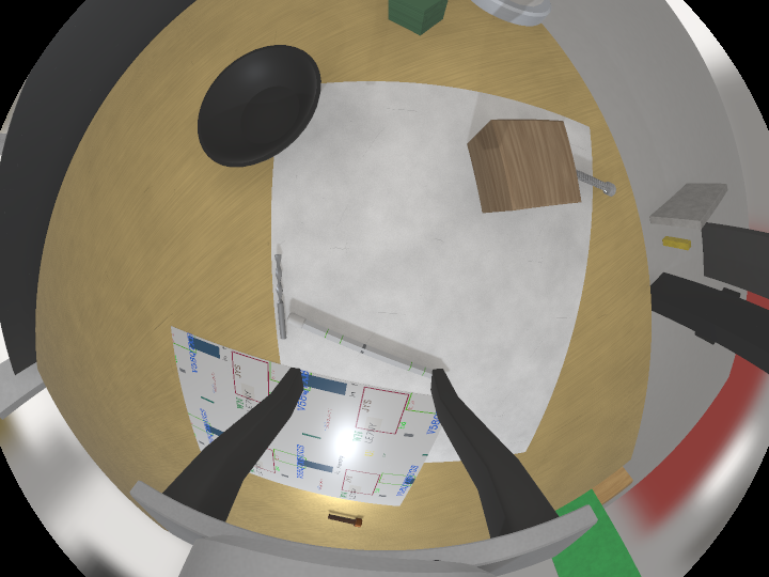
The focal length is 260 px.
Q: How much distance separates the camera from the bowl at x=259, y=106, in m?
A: 0.153
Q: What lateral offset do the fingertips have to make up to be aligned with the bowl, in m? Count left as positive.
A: 0.092
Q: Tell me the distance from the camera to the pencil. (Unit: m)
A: 0.196
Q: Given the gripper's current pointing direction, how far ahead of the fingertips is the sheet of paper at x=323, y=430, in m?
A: 0.089
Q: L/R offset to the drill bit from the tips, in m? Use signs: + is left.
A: 0.073
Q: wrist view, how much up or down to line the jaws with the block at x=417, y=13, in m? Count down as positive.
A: -0.238
